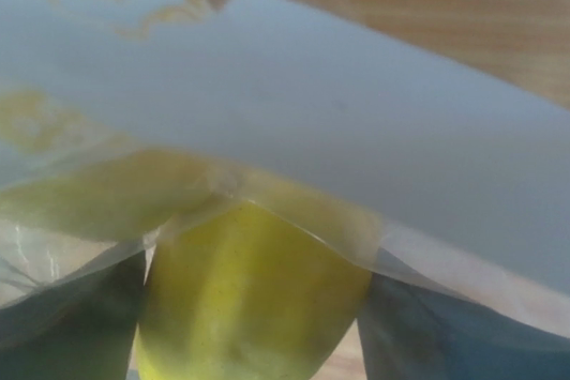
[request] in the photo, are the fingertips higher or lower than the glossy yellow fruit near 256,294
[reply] higher
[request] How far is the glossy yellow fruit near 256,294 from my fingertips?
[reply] 4.3 cm
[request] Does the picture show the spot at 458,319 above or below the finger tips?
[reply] below
